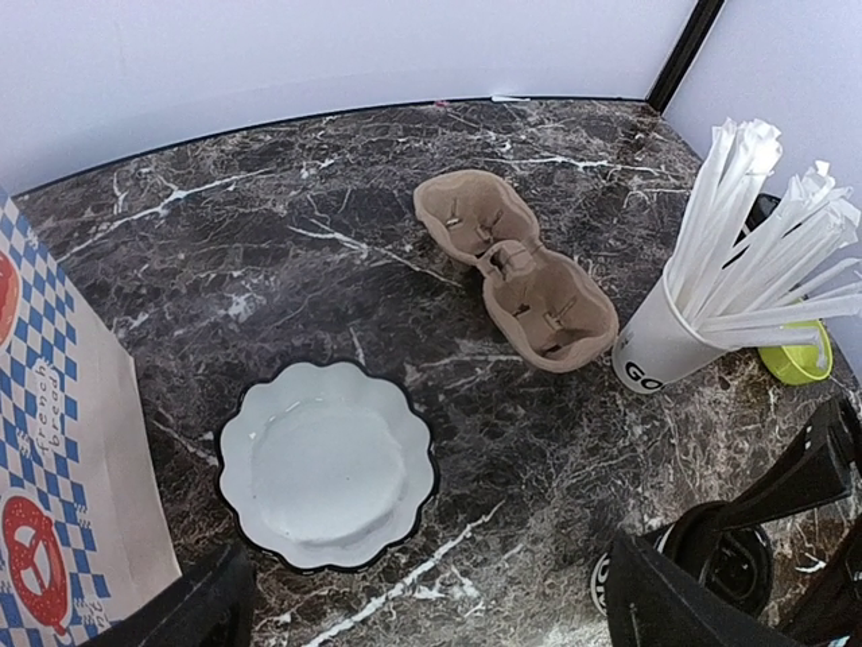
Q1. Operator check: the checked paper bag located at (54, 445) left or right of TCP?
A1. The checked paper bag located at (54, 445)? left.

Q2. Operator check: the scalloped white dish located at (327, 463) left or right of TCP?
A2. The scalloped white dish located at (327, 463)? left.

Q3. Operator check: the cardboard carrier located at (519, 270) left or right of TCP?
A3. The cardboard carrier located at (519, 270)? right.

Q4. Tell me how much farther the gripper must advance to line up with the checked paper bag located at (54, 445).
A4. It's 0.07m.

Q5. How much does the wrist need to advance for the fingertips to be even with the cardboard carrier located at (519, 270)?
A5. Something like 0.30m.

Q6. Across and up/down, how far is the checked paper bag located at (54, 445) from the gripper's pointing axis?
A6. Move 0.18m left and 0.03m down.

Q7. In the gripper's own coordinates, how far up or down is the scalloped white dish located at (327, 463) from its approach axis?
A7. Shift 0.12m down.

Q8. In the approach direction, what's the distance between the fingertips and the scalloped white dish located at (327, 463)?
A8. About 0.18m, forward only.

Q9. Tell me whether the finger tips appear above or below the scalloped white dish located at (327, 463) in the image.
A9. In the image, the finger tips are below the scalloped white dish located at (327, 463).

